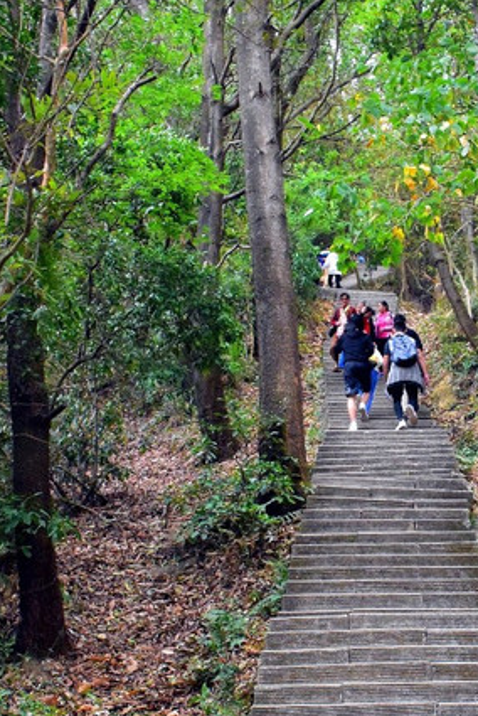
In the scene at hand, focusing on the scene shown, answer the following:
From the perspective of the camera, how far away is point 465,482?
1185cm

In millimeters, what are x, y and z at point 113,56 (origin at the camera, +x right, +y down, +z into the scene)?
(-977, -2370, 9403)

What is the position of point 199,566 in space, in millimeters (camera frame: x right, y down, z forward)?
(-381, 2014, 10557)

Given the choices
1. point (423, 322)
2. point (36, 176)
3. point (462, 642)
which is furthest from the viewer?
point (423, 322)

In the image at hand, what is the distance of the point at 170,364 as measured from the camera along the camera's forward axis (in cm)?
1243

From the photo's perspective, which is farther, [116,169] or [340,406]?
[340,406]

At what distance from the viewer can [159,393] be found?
46.9ft

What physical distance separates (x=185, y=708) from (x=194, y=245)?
257 inches

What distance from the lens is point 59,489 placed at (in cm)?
1231

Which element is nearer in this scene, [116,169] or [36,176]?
[36,176]

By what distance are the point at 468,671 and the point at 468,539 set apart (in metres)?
2.75

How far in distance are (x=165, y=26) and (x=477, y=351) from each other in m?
7.71

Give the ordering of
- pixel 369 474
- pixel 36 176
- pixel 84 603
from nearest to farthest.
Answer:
pixel 36 176
pixel 84 603
pixel 369 474

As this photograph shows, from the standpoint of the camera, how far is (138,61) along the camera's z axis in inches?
458

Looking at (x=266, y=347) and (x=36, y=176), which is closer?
(x=36, y=176)

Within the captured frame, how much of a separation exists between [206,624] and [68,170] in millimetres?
3895

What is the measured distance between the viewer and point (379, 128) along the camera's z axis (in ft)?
42.8

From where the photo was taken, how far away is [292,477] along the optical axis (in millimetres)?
10868

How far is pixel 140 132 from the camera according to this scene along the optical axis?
1356 centimetres

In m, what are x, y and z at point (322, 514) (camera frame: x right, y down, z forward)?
(0.83, 1.56, 10.90)

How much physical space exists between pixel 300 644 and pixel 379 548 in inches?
76.0

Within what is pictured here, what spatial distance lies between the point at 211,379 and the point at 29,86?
6430mm

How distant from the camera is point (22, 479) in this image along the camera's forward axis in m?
9.58
